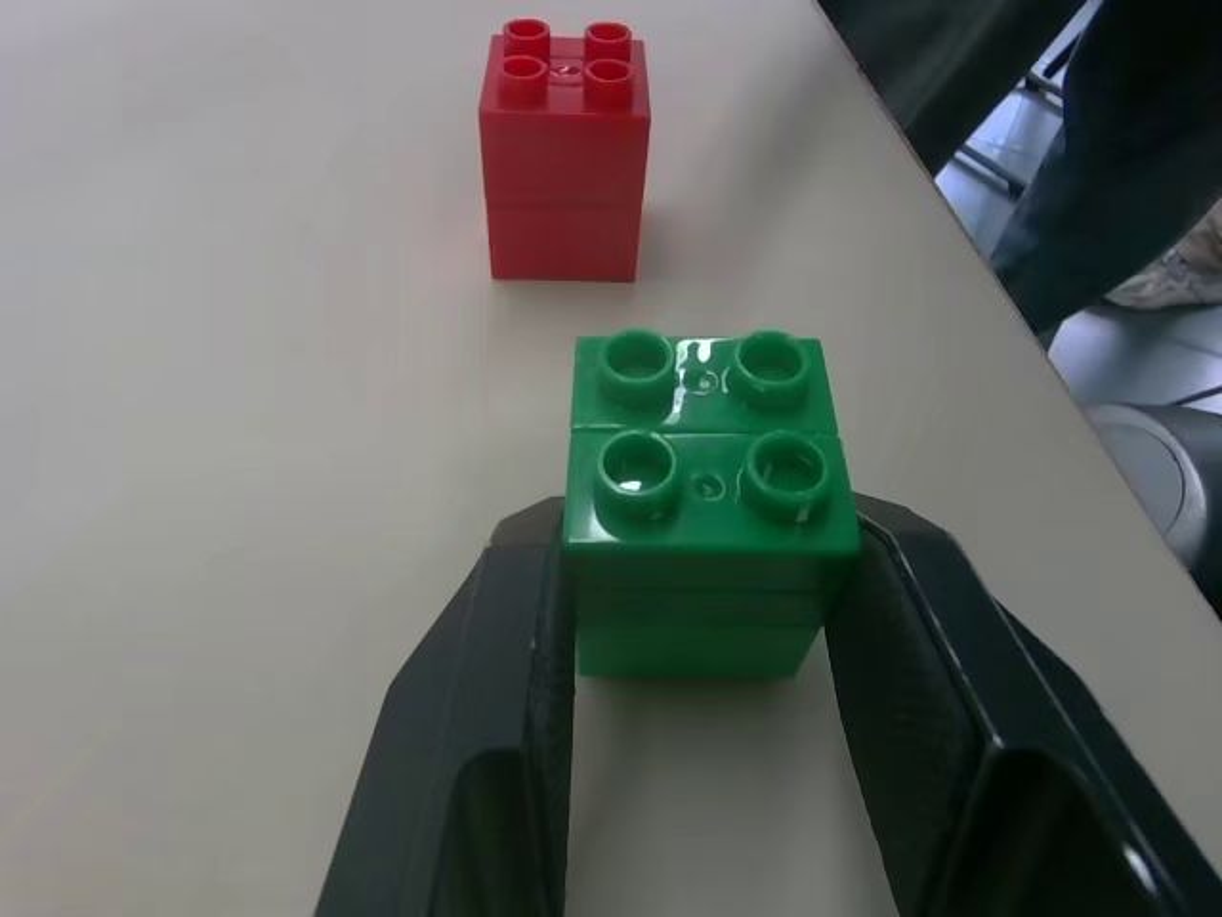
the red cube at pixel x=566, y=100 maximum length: 50 millimeters
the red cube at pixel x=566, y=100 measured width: 33 millimeters
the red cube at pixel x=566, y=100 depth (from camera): 148 millimeters
